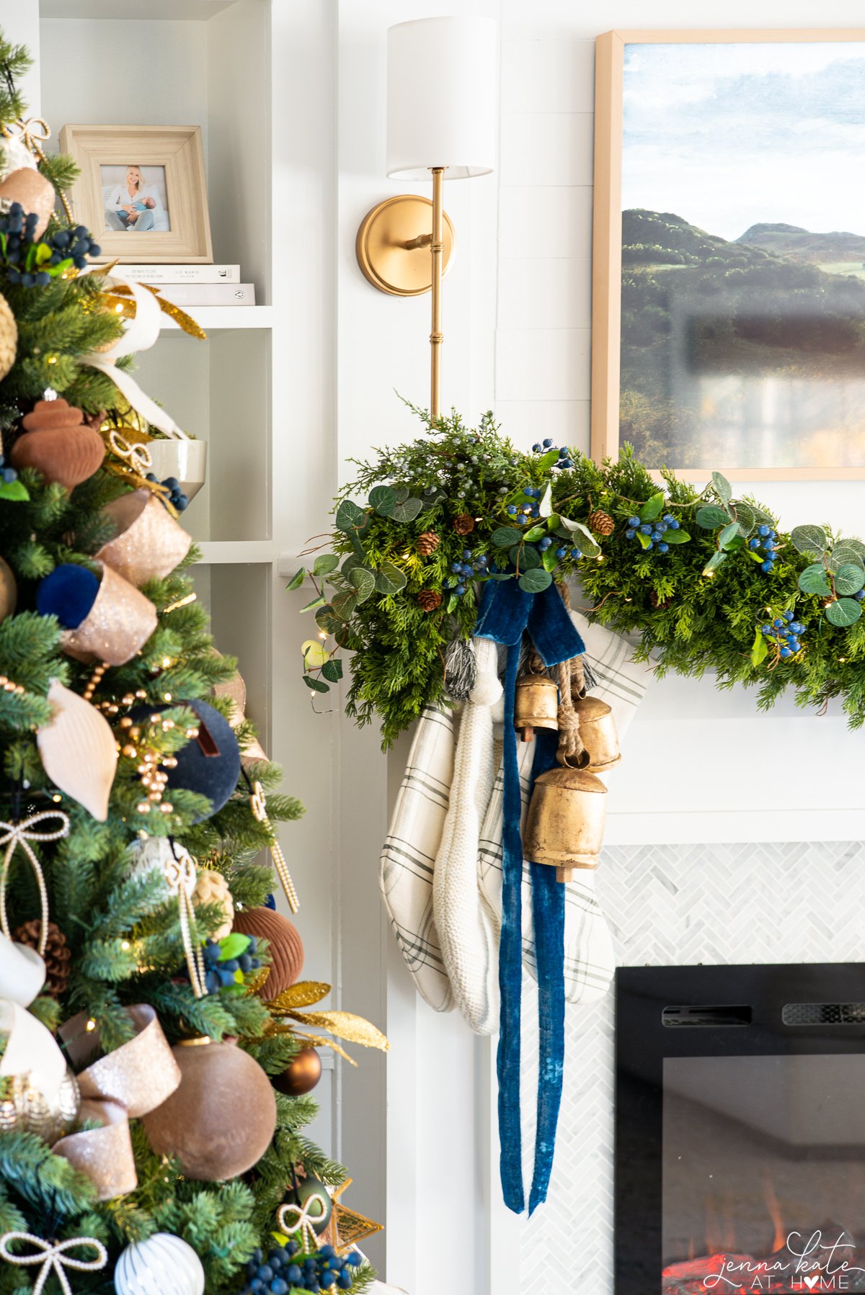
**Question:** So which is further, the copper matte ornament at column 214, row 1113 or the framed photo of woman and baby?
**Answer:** The framed photo of woman and baby.

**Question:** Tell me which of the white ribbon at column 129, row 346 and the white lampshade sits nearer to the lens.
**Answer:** The white ribbon.

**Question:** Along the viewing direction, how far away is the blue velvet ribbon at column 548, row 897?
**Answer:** Approximately 2.28 meters.

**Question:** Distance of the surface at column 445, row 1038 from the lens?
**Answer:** Approximately 2.42 meters.

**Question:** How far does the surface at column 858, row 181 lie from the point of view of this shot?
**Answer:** Approximately 2.52 meters.

